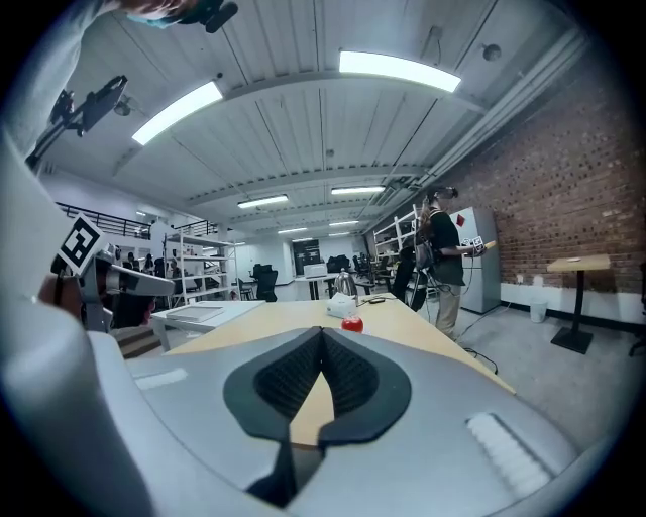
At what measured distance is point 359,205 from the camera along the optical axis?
4.57 m

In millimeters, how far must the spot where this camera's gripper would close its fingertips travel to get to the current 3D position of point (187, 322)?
1068

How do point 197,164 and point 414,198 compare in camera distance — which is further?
point 414,198

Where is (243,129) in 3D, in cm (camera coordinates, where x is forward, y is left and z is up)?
(156.3, 105.8, 163.3)

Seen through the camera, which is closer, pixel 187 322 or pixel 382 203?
pixel 187 322

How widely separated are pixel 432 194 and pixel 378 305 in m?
1.10

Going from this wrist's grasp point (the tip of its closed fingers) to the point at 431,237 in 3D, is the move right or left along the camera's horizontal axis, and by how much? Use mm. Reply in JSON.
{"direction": "right", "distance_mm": 844}

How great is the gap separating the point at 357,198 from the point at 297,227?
2192 mm

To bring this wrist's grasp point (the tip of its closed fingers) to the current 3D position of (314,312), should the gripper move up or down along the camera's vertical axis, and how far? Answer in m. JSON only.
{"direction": "down", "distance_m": 0.300}

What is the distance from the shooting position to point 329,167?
278.1 centimetres

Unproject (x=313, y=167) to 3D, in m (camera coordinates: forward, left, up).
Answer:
(2.726, 0.197, 1.659)

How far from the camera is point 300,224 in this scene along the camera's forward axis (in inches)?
200.84

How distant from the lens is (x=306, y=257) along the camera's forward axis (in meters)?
5.61

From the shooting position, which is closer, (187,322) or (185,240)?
(187,322)

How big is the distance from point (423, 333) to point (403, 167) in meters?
3.47

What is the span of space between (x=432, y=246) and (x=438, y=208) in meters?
0.35

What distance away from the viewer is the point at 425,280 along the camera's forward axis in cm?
112.1

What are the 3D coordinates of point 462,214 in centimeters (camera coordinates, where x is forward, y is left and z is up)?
(172.3, -201.1, 55.3)

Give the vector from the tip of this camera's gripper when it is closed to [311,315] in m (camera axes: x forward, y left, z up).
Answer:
(0.707, 0.061, -0.297)

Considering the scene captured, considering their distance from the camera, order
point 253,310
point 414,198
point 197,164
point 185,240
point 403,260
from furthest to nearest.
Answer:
point 414,198 > point 185,240 > point 197,164 > point 403,260 > point 253,310

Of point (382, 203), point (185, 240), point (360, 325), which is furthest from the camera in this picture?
point (382, 203)

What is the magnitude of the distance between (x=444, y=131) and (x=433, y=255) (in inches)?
95.26

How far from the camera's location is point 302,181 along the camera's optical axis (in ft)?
9.31

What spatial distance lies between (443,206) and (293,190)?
3.20 metres

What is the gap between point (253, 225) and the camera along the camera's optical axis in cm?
498.5

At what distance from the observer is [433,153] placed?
2350 mm

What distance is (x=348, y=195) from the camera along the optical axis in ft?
13.77
